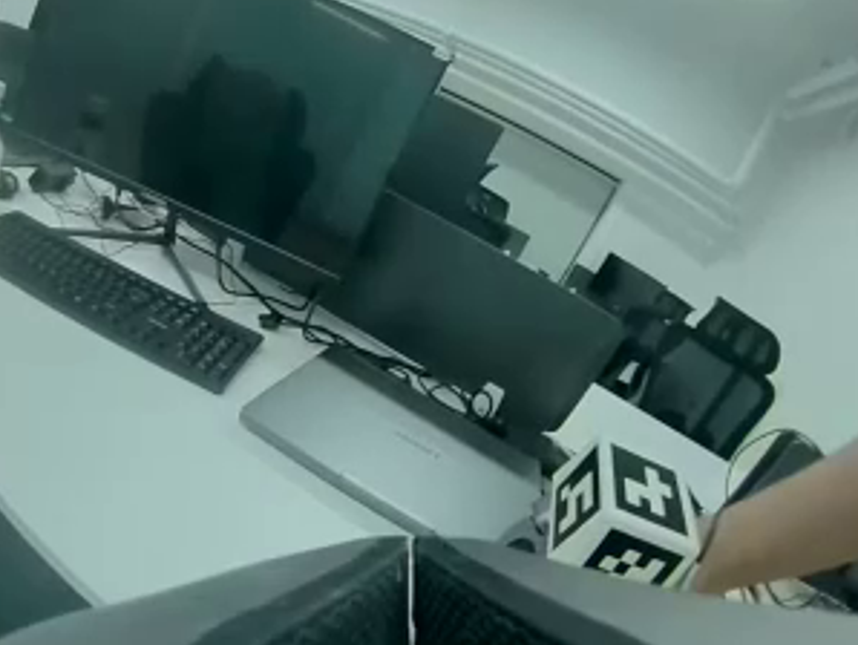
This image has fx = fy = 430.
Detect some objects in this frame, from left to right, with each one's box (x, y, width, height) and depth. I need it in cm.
silver laptop: [239, 348, 302, 193]; 49.5 cm
black computer monitor: [322, 193, 300, 239]; 72.3 cm
black computer monitor: [389, 92, 112, 130]; 84.5 cm
black white marker cube: [547, 441, 153, 146]; 20.1 cm
black computer monitor: [587, 253, 84, 69]; 320.3 cm
black office chair: [639, 328, 136, 133]; 134.5 cm

